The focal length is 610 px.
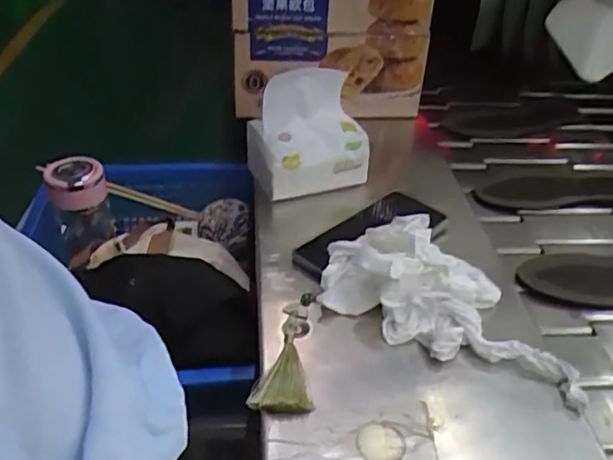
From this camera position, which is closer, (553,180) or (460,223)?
(460,223)

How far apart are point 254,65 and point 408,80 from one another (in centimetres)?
21.7

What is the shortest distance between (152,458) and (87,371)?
2.09 inches

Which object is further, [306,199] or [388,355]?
[306,199]

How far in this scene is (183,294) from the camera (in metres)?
0.585

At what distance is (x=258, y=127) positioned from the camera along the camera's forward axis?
684mm

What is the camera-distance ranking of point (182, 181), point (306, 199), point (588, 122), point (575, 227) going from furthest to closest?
point (588, 122) > point (182, 181) > point (575, 227) > point (306, 199)

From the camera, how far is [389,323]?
534 mm

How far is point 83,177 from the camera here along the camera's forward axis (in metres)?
0.686

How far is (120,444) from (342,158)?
46.5 centimetres

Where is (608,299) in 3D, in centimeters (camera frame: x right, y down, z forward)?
(32.5, 7.5, 65.3)

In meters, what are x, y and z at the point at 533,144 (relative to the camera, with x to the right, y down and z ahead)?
(0.363, -0.138, 0.974)

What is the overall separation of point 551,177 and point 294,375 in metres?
0.554

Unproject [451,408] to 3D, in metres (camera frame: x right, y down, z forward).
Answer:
(0.112, 0.138, 0.469)

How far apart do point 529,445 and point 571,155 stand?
0.628 meters

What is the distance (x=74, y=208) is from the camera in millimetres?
679

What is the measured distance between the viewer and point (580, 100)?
1194 mm

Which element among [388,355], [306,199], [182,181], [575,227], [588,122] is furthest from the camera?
[588,122]

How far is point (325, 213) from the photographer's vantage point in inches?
27.55

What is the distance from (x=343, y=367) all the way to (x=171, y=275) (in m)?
0.218

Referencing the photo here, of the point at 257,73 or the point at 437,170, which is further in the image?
the point at 437,170

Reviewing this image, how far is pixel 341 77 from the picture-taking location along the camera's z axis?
2.310 ft

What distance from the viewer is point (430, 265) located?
52.4 centimetres
